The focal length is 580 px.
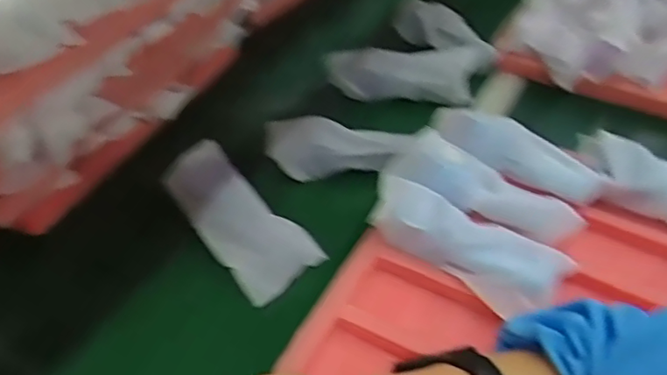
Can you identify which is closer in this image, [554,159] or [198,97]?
[554,159]

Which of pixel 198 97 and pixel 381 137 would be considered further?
pixel 198 97

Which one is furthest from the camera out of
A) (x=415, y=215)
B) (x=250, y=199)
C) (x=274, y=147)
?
(x=274, y=147)

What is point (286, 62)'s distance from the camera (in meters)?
1.022

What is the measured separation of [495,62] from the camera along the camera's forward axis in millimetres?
877

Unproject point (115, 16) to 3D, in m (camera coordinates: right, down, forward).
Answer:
(-0.218, -0.171, 0.584)

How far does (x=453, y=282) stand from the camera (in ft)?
1.822

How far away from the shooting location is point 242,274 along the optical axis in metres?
0.580

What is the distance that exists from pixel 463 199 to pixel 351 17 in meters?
0.527

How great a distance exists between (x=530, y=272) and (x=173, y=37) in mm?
481

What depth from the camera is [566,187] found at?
0.641 metres

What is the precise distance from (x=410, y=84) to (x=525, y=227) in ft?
0.984

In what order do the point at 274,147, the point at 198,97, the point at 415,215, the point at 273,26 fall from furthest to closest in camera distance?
the point at 273,26 → the point at 198,97 → the point at 274,147 → the point at 415,215

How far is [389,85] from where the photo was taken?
822 mm

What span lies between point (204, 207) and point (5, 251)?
22.6 centimetres

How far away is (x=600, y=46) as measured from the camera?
2.705ft

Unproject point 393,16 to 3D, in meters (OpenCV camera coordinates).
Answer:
(0.101, -0.288, 0.982)

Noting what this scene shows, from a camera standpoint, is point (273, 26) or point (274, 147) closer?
point (274, 147)

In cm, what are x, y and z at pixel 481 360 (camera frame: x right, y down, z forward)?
(10.8, 12.6, 42.7)

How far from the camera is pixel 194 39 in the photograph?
0.745m

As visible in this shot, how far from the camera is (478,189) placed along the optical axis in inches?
23.84

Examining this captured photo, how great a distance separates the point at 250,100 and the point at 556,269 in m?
0.670

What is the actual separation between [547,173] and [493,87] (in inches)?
10.38
